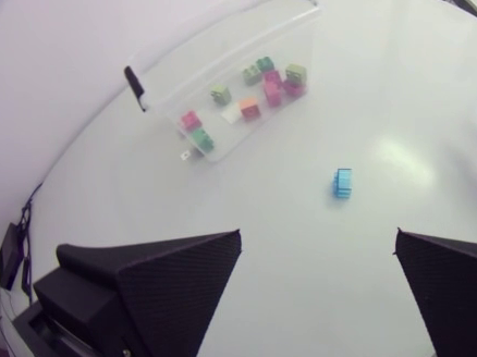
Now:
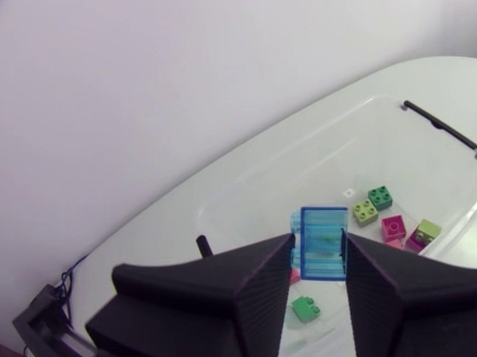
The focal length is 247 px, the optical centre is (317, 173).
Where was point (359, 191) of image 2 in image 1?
[250, 62]
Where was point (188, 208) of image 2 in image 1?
[125, 106]
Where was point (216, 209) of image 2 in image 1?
[140, 58]
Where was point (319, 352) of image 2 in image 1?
[214, 177]
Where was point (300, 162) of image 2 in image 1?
[196, 28]
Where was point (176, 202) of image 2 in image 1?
[116, 106]
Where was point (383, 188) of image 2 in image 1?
[268, 58]
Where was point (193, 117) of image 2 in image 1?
[130, 35]
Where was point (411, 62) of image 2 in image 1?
out of view
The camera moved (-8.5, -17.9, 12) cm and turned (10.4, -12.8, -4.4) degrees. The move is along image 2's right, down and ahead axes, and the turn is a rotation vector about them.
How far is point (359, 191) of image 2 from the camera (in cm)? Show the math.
In image 1: (250, 62)
Lens distortion: too large to triangulate
Depth ≈ 40.8 cm
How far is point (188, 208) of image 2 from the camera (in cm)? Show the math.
In image 1: (125, 106)
Lens distortion: too large to triangulate
Depth ≈ 47.0 cm
